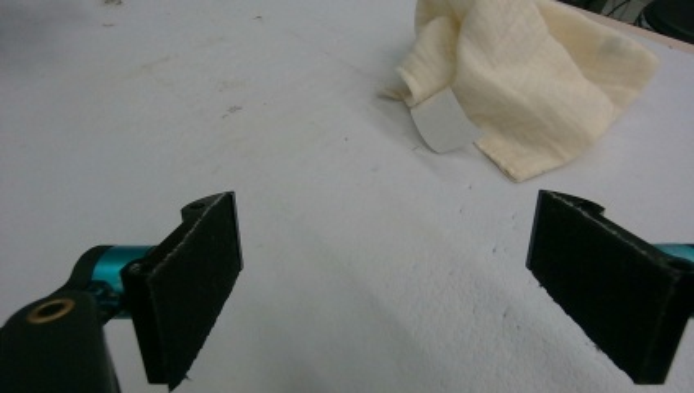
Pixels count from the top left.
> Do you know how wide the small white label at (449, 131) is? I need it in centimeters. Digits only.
2.8
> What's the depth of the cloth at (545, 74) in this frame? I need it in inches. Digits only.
8.6
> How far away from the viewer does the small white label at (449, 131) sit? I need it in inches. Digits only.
8.4
